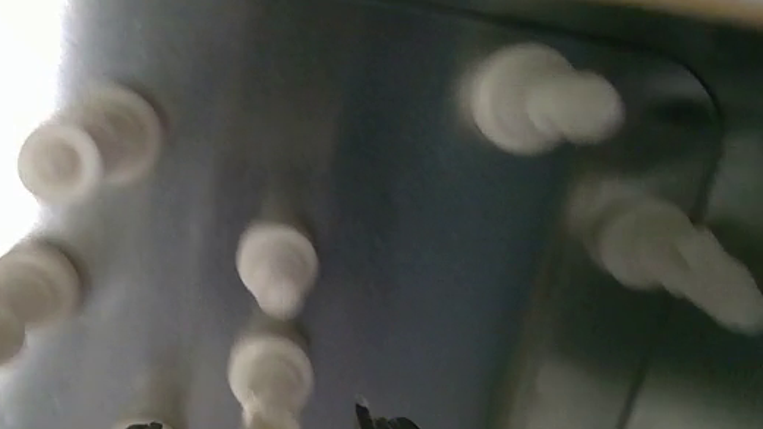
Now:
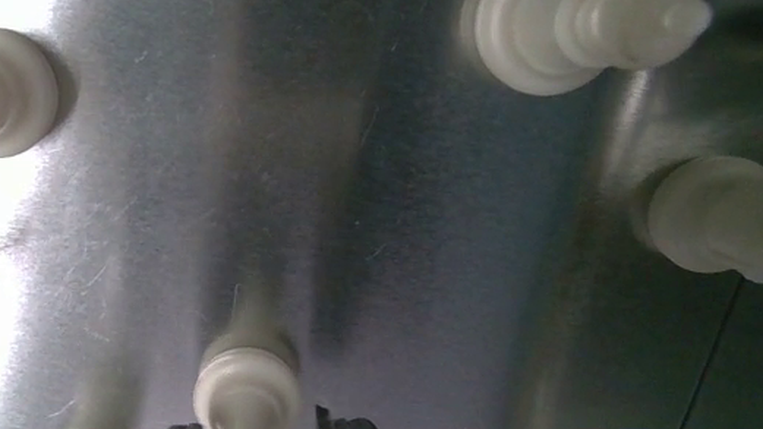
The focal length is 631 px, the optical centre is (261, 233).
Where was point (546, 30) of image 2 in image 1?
[523, 108]
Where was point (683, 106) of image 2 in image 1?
[623, 165]
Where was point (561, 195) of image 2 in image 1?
[534, 227]
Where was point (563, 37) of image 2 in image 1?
[533, 115]
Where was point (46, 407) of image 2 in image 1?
[128, 383]
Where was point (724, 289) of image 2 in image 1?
[657, 302]
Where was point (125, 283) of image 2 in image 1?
[200, 284]
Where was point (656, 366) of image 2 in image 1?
[607, 362]
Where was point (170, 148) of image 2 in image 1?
[242, 182]
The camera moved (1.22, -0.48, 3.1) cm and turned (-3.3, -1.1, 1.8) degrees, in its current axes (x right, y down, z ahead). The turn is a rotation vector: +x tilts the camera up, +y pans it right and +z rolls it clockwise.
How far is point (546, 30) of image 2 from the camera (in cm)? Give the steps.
Match in image 1: (523, 108)
Lens distortion: small
Without the rotation = (523, 108) rotated by (3.3, 1.1, -1.8) degrees = (536, 60)
Parallax in y = 60 − 30 = 30 px
Pixels from centre = 60 − 233 = -173 px
Depth = (focal length × move down − pixels from centre × move ahead) ÷ parallax = (631 × (-0.48) − (-173) × 3.1) ÷ 30 = (-302.88 − (-536.3)) ÷ 30 = 233.42 ÷ 30 = 7.8 cm
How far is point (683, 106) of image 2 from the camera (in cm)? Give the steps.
Match in image 1: (623, 165)
Lens distortion: small
Without the rotation = (623, 165) rotated by (3.3, 1.1, -1.8) degrees = (640, 115)
Parallax in x = 640 − 683 = -43 px
Pixels from centre = 640 − 261 = 379 px
Depth = (focal length × move right − pixels from centre × move ahead) ÷ parallax = (631 × 1.22 − 379 × 3.1) ÷ (-43) = (769.82 − 1174.9) ÷ (-43) = -405.08 ÷ (-43) = 9.4 cm
